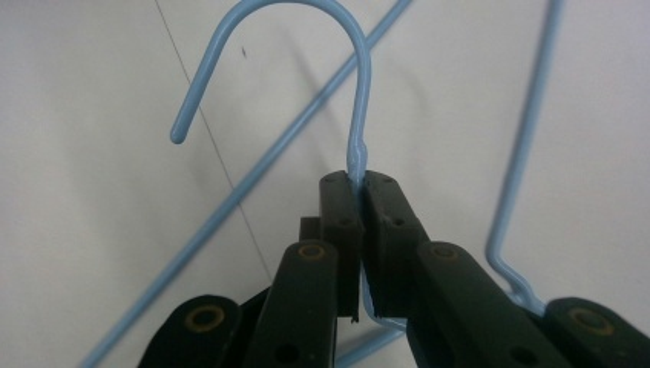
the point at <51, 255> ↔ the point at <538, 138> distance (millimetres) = 211
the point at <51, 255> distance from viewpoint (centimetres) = 14
